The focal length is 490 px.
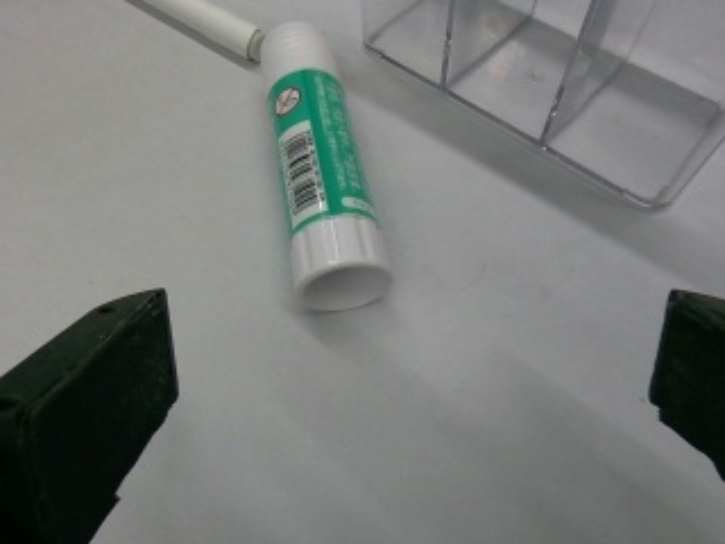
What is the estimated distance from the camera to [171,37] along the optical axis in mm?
204

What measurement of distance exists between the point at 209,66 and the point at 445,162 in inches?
4.05

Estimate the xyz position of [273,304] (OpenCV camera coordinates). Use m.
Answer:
(-0.025, 0.009, 0.141)

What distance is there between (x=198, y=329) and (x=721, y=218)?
15.9 cm

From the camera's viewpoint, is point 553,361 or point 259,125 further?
point 259,125

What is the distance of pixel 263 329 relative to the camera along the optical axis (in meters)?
0.137

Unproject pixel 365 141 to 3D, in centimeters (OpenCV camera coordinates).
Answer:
(0.1, -4.5, 17.0)

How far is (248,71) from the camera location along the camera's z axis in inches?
7.53

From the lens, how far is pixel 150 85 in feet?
0.623

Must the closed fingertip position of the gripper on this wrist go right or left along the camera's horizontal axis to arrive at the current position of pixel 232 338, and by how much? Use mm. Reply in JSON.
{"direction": "left", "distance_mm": 46}

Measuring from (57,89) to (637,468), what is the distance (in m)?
0.231

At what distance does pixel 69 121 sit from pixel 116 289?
0.080 meters

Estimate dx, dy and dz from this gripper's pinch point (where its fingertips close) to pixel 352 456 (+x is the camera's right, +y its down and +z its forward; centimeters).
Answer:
(-1.2, 3.8, 0.7)

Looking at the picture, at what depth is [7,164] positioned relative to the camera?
0.173m

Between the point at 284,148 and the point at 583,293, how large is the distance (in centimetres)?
9.4

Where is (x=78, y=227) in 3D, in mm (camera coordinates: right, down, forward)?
(-91, -14, 158)

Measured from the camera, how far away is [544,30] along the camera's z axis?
0.638 feet

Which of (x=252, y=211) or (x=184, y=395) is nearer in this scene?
(x=184, y=395)

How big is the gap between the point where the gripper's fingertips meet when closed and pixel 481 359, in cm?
3.3

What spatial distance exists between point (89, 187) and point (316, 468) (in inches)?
4.75

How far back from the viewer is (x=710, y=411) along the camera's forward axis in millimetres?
75

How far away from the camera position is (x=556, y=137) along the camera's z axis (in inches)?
6.58

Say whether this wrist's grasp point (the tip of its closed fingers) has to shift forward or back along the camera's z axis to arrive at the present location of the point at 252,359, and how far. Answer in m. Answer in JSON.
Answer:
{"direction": "forward", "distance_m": 0.021}

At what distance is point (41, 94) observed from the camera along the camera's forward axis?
19.1cm

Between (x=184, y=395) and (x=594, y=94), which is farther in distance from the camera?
(x=594, y=94)
